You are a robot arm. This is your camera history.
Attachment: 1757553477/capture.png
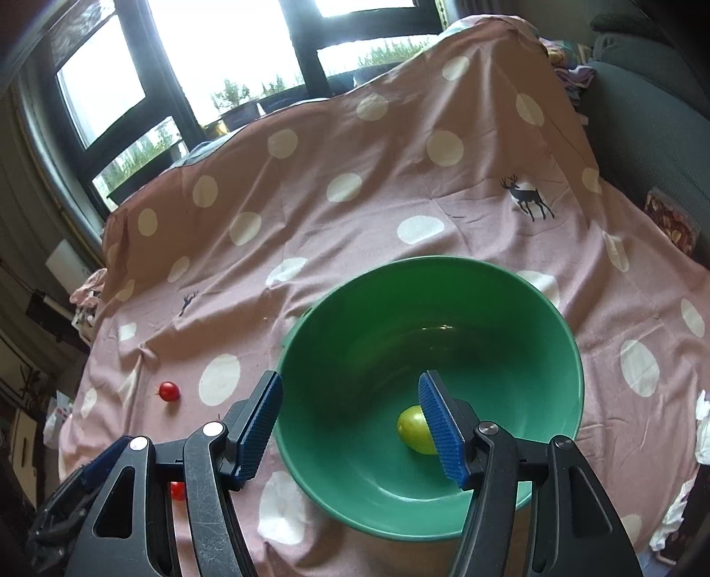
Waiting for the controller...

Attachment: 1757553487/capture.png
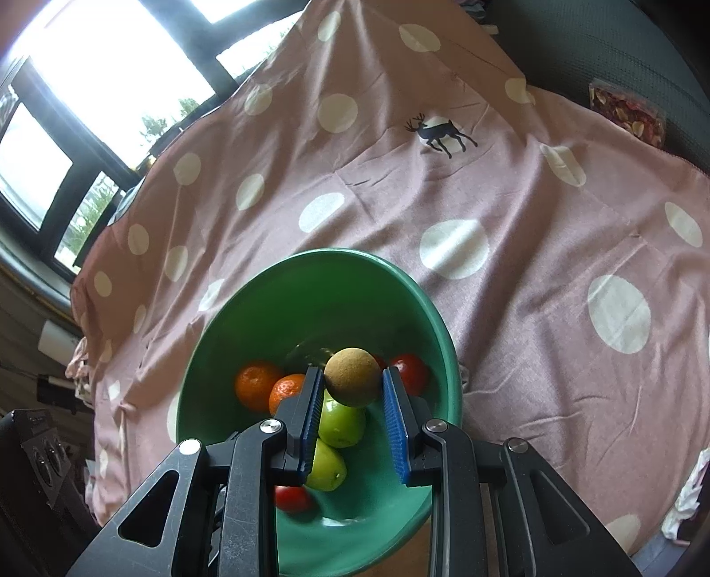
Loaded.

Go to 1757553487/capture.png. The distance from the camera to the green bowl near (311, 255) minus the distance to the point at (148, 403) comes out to -6 inches.
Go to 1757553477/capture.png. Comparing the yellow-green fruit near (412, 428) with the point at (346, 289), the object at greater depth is the point at (346, 289).
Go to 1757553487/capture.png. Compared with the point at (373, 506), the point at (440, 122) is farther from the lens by 6 inches.
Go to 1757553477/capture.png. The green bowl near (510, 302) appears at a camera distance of 7 inches.
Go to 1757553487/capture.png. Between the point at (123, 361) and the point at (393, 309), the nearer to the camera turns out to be the point at (393, 309).
